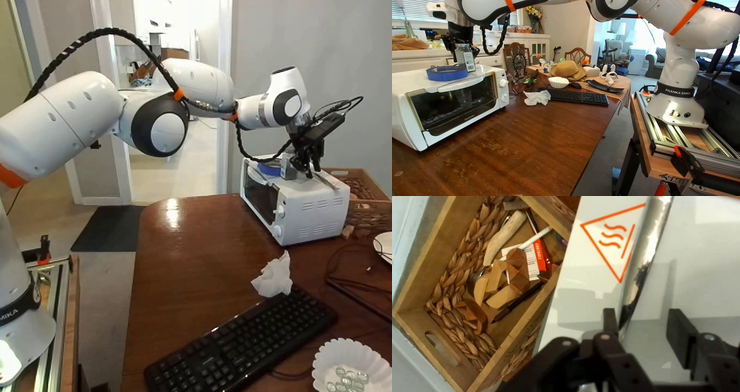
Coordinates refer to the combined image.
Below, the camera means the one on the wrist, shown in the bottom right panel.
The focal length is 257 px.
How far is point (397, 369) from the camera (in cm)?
153.7
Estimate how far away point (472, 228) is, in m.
0.395
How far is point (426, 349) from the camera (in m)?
0.403
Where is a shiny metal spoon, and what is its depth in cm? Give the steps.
Position in the image: (648, 240)
Endpoints: (634, 246), (655, 252)
Size in the image = √((655 - 634)² + (252 - 246)²) = 22 px
True size ≈ 1.4 cm
Distance from the camera = focal length × true size / size in the image = 257 × 1.4 / 22 = 16.4 cm
